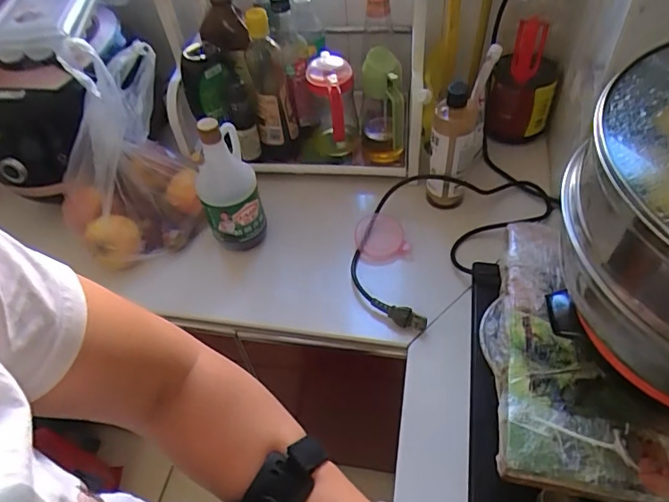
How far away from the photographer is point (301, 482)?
32.7 cm

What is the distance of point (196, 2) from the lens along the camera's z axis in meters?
0.89

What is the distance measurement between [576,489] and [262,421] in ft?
1.02

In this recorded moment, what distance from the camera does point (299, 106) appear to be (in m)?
0.89

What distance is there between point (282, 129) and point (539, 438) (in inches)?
24.59

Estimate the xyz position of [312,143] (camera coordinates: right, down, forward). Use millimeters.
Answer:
(-42, -204, 940)

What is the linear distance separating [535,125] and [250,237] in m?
0.54

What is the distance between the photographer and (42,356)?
0.843 feet

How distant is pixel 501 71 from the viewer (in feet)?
2.80

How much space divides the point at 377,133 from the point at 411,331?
36.5cm

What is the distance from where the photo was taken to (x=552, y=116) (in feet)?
2.90

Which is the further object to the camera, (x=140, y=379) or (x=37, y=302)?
(x=140, y=379)

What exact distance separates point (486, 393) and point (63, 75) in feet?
2.65

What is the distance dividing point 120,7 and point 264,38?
32.9cm

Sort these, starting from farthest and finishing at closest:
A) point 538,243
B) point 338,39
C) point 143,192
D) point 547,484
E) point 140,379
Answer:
point 338,39 → point 143,192 → point 538,243 → point 547,484 → point 140,379

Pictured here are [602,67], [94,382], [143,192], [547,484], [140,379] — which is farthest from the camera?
[143,192]

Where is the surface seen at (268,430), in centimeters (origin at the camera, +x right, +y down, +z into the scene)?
(-4.6, 12.5, 34.6)

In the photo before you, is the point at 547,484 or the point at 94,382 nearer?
the point at 94,382

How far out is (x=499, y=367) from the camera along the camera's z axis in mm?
539

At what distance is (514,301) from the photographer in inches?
22.80

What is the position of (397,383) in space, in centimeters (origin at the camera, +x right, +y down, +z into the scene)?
(15.6, 32.6, 122.4)

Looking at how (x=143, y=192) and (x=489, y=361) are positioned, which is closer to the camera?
(x=489, y=361)

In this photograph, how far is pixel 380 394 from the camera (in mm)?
1240
